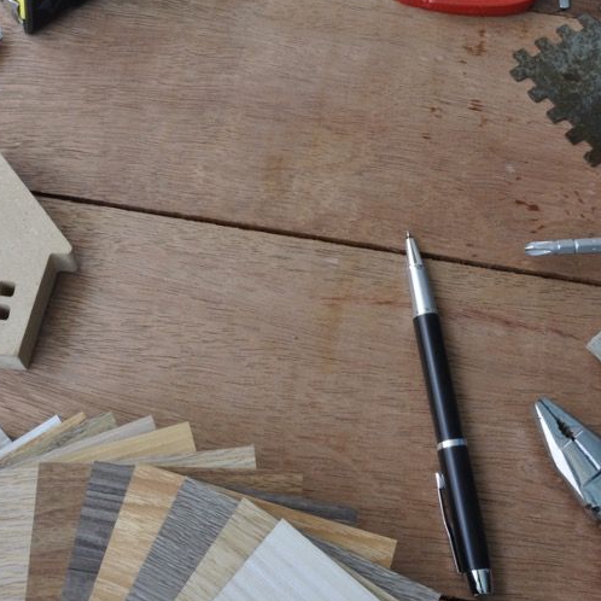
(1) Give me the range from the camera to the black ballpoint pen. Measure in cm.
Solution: ~48.1 cm.
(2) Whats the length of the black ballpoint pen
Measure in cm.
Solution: ~13.7 cm.
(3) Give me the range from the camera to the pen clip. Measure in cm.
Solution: ~47.9 cm.
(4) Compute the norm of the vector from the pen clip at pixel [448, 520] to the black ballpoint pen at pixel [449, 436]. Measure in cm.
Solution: ~3.1 cm.
